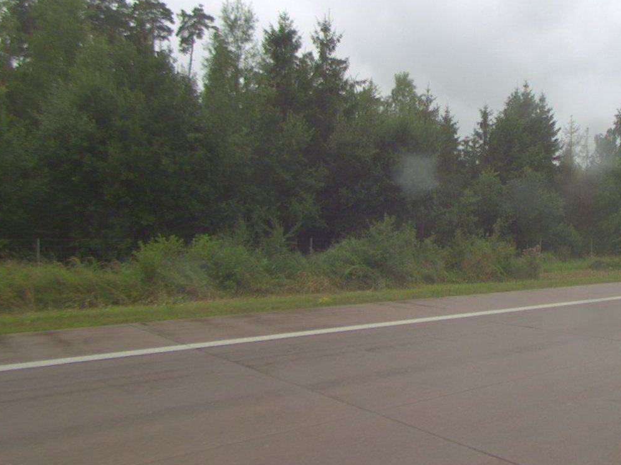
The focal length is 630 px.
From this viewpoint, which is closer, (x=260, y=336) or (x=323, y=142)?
(x=260, y=336)

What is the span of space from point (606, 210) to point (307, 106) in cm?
2566

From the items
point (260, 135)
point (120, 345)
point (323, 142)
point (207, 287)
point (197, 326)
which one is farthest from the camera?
point (323, 142)

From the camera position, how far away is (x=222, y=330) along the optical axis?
9885mm

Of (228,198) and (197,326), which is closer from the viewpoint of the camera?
(197,326)

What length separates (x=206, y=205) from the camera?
2737cm

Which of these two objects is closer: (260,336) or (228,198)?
(260,336)

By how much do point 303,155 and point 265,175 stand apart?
83.8 inches

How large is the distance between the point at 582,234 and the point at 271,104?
79.3 ft

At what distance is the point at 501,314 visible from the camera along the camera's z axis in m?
11.1

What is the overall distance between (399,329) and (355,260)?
13723 mm

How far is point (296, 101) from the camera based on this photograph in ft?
98.1

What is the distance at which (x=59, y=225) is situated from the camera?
2856cm

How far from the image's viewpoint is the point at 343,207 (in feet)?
101

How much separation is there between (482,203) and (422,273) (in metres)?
18.8

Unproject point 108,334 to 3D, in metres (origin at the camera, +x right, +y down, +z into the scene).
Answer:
(-2.89, 1.43, 9.71)

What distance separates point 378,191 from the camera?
1123 inches

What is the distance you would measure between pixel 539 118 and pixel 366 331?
132 ft

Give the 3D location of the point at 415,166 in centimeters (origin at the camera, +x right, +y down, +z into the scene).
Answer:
(504, -306, 2954)

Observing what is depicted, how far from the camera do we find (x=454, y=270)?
26.2 meters

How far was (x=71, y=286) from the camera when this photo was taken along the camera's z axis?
17.9 metres

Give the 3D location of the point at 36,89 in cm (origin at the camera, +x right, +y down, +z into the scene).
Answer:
(-1254, -640, 3147)

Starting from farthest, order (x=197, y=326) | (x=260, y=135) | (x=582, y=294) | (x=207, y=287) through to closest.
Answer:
(x=260, y=135)
(x=207, y=287)
(x=582, y=294)
(x=197, y=326)
